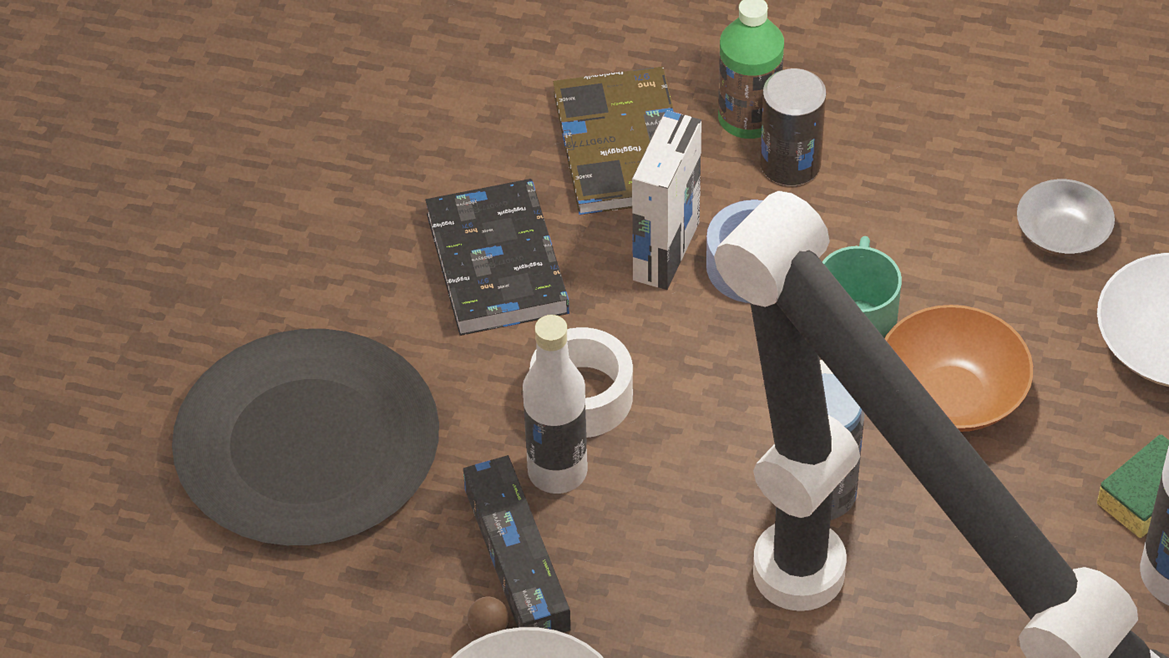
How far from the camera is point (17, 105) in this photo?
10.573 ft

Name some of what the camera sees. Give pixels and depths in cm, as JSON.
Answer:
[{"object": "book", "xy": [609, 132], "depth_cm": 315.7}, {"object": "bowl", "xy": [965, 362], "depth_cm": 297.3}]

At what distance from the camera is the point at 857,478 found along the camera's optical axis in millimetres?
2838

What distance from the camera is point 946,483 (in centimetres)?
240.0

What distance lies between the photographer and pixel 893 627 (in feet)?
9.141

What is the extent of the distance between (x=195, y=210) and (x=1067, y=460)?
964 mm

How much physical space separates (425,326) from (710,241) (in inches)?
12.18

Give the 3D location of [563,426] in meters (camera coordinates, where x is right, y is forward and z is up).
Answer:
(-0.021, 2.801, -0.094)

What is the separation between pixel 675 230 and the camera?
2998 millimetres

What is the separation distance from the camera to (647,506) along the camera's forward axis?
287.8cm

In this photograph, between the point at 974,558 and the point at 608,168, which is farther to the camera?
the point at 608,168

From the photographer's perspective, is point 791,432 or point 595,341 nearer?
point 791,432

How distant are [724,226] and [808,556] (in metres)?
0.439

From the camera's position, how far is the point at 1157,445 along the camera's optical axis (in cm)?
286.8

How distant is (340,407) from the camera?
295.4cm

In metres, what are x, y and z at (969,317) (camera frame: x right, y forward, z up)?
(0.394, 2.966, 0.012)

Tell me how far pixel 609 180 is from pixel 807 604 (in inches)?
22.33

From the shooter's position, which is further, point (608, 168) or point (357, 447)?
point (608, 168)
